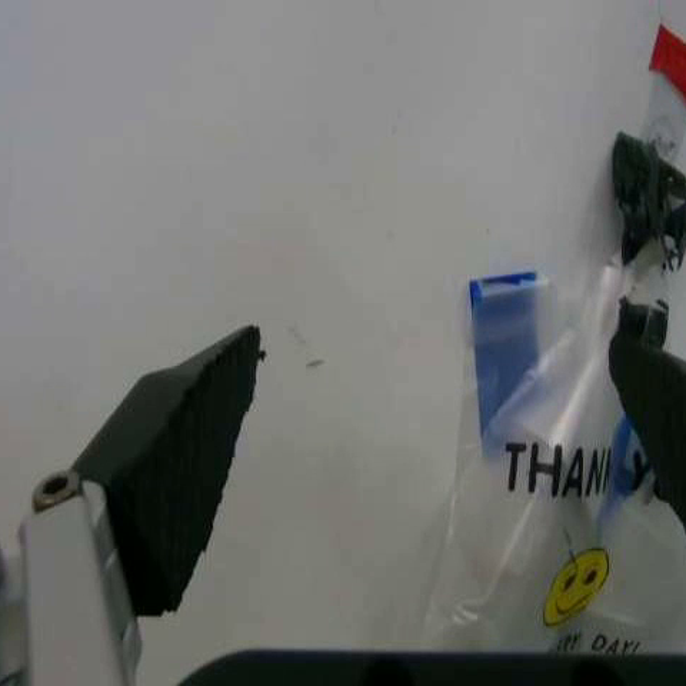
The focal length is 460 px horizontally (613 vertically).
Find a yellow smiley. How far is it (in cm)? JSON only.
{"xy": [579, 579], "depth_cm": 39.5}
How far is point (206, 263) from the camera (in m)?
0.31
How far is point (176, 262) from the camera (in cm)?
30.7
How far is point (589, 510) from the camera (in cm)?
37.6
